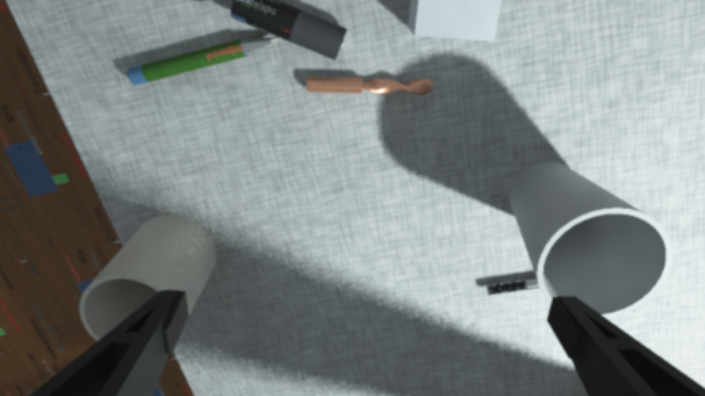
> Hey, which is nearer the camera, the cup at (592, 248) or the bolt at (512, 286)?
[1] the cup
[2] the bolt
1
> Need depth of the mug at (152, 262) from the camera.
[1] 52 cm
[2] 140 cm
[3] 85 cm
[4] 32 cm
4
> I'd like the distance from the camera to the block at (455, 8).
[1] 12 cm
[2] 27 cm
2
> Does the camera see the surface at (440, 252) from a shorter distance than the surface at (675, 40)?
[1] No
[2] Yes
1
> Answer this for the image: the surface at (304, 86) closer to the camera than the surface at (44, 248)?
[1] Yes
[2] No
1
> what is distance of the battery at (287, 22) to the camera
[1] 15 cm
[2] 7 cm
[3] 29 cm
3
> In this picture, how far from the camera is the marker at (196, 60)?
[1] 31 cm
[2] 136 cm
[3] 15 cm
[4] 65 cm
1
